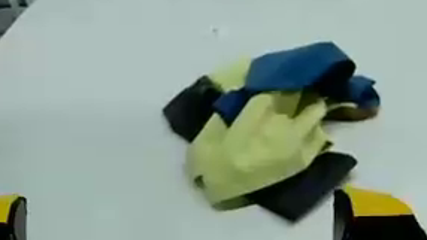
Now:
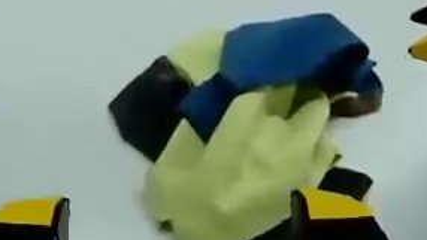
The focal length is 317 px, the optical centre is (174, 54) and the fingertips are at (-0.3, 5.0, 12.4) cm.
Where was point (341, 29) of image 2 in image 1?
[336, 51]
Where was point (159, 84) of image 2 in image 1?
[199, 92]
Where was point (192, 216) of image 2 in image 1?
[216, 173]
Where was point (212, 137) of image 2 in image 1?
[234, 123]
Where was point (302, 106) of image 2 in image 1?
[304, 108]
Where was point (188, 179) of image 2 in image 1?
[215, 149]
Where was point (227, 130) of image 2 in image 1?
[244, 118]
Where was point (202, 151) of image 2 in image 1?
[225, 131]
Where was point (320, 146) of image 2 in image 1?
[313, 133]
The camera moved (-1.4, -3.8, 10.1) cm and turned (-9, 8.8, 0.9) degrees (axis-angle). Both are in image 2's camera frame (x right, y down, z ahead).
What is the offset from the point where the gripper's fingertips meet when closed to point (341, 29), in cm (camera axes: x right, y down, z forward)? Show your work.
Same point in image 1: (336, 51)
Lens distortion: large, but it has little effect on this depth
With the camera's turn undone = (336, 51) rotated by (9, -8.8, -0.9) degrees = (280, 0)
Shift in x = 280 - 341 = -61 px
Pixels from centre = 280 - 174 = 106 px
Depth = (focal length · move right - pixels from centre · move ahead) / shift = (317 · (-1.4) - 106 · 10.1) / (-61) = (-443.8 - 1070.6) / (-61) = -1514.4 / (-61) = 24.8 cm
Right of the camera ≈ 14.5 cm
Down from the camera ≈ -2.2 cm
Offset = (right, down, depth) - fingertips = (14.5, -2.2, 24.8) - (-0.3, 5.0, 12.4) = (14.8, -7.2, 12.4) cm
Between the fingers? no
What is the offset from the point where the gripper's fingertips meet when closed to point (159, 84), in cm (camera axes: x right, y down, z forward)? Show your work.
Same point in image 1: (199, 92)
Lens distortion: small
With the camera's turn undone = (199, 92) rotated by (9, -8.8, -0.9) degrees = (150, 42)
Shift in y = 42 - 84 = -42 px
Pixels from centre = 42 - 54 = -12 px
Depth = (focal length · move down - pixels from centre · move ahead) / shift = (317 · (-3.8) - (-12) · 10.1) / (-42) = (-1204.6 - (-121.2)) / (-42) = -1083.4 / (-42) = 25.8 cm
Right of the camera = (x - centre x) · depth / focal length = (159 - 174) · 25.8 / 317 = -1.2 cm
Down from the camera = (y - centre y) · depth / focal length = (84 - 54) · 25.8 / 317 = 2.4 cm
Offset = (right, down, depth) - fingertips = (-1.2, 2.4, 25.8) - (-0.3, 5.0, 12.4) = (-0.9, -2.6, 13.4) cm
Between the fingers? no
